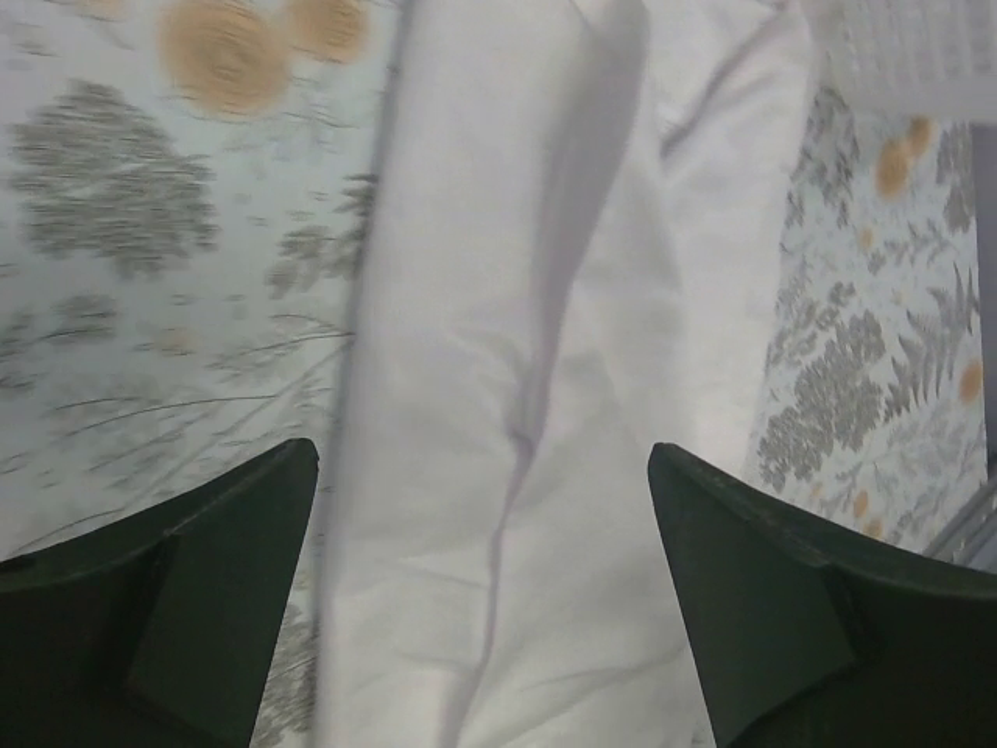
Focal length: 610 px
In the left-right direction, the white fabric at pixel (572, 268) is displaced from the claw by 4.2 cm right.
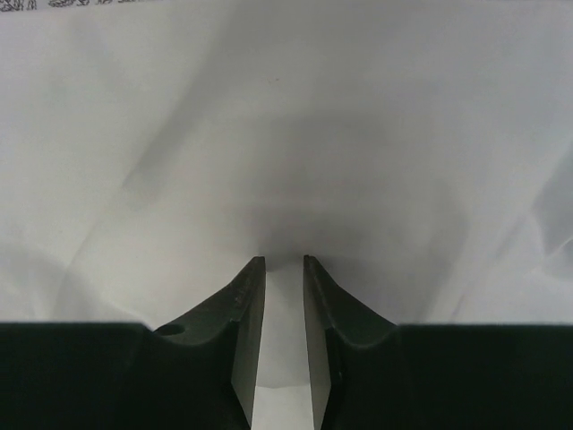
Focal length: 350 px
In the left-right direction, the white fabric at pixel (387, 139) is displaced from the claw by 3.8 cm right.
